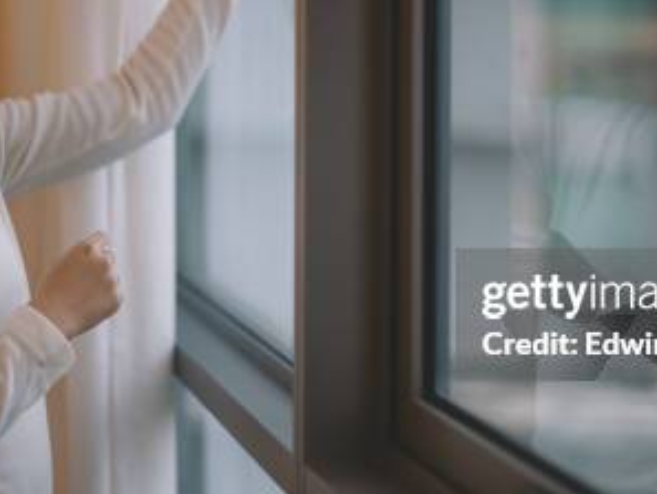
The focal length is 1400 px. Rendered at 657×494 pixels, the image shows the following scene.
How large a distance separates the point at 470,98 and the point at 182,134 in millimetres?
1218

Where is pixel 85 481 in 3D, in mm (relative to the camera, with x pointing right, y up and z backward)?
(-367, -353, -2135)

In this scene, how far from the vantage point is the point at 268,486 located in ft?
6.43

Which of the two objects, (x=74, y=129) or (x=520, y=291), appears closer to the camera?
(x=520, y=291)

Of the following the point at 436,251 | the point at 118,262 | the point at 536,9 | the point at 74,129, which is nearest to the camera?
the point at 536,9

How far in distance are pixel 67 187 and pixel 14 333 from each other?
0.71 m

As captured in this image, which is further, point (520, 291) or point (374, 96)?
point (374, 96)

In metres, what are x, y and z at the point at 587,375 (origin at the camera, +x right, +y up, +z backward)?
(0.21, -0.10, -1.14)

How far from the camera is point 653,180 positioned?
3.40ft

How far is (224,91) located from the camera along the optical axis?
2205 millimetres

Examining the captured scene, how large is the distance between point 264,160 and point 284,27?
22 centimetres

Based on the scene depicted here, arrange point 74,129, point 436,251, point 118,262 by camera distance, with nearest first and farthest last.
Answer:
point 436,251
point 74,129
point 118,262

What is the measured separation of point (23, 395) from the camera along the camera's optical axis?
4.71ft

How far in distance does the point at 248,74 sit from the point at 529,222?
911 mm

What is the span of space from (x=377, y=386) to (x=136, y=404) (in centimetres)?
72

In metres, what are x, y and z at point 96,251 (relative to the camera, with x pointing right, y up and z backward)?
(-0.26, 0.00, -1.55)

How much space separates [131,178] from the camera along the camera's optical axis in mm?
2112

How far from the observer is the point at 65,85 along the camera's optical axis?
2128mm

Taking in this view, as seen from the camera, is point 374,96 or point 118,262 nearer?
point 374,96

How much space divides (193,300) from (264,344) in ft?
1.53

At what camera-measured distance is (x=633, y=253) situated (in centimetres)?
107

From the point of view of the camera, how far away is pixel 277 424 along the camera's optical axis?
5.61ft

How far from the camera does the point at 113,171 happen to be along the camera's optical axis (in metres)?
2.12
